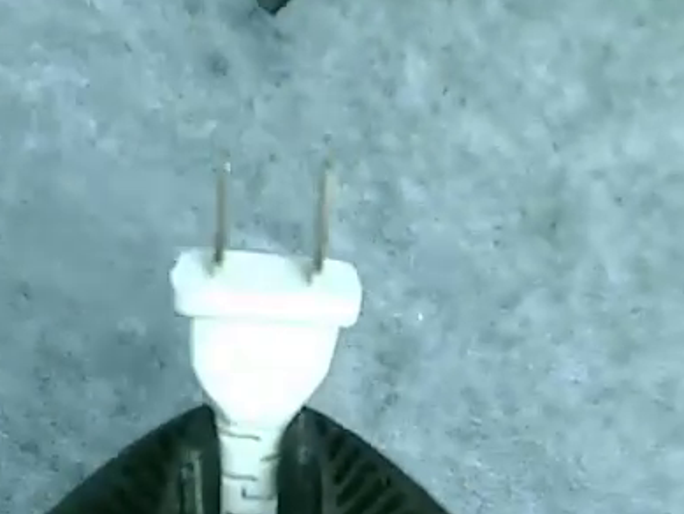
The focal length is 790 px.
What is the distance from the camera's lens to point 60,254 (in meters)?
0.15

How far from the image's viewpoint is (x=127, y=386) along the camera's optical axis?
0.17m

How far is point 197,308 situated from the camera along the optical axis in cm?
11.2

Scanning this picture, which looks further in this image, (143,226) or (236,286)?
(143,226)

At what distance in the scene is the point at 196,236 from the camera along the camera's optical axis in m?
0.15

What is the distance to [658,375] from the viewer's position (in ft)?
0.54

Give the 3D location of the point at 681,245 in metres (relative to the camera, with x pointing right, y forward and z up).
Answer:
(0.062, 0.150, 0.002)

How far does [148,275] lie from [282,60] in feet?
0.16

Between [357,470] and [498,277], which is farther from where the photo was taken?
[498,277]

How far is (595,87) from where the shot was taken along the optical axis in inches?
5.31

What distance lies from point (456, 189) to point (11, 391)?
0.10 m

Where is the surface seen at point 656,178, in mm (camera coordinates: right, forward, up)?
(55, 143, 14)

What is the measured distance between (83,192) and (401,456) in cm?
8.8

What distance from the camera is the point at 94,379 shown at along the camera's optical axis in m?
0.17

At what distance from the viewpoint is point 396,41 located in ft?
0.43

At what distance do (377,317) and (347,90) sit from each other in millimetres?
46

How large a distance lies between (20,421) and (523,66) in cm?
12.7

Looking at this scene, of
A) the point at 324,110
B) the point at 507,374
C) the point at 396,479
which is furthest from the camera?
the point at 507,374

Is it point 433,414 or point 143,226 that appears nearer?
point 143,226

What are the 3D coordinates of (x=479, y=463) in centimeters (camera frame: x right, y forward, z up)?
(3.0, 17.7, -4.6)

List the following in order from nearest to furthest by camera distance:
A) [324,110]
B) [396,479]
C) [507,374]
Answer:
[396,479] < [324,110] < [507,374]

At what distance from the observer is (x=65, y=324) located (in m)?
0.16

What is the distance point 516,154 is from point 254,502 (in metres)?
0.07
